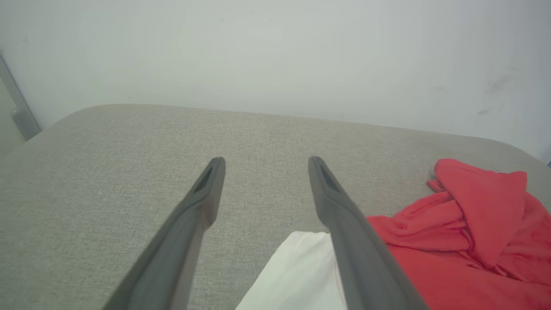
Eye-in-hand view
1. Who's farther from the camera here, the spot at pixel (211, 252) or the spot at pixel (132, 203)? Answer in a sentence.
The spot at pixel (132, 203) is the more distant one.
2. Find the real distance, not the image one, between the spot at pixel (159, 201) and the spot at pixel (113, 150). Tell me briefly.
0.139 m or so.
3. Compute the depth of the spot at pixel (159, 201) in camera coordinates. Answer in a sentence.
Its depth is about 0.242 m.
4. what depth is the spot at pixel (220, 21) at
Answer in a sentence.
The depth is 0.506 m.
